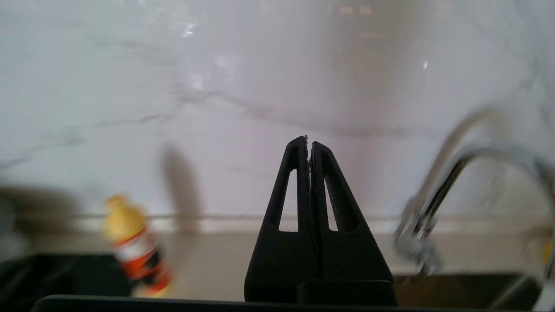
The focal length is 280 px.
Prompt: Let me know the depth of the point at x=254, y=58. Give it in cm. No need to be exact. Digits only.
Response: 39

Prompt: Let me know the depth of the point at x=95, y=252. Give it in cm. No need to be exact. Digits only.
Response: 57

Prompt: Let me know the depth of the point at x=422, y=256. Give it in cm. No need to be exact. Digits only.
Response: 53

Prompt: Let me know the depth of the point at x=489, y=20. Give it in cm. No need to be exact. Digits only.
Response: 36

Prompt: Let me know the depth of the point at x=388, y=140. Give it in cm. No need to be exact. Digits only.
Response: 48

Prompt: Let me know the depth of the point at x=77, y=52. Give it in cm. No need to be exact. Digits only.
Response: 38

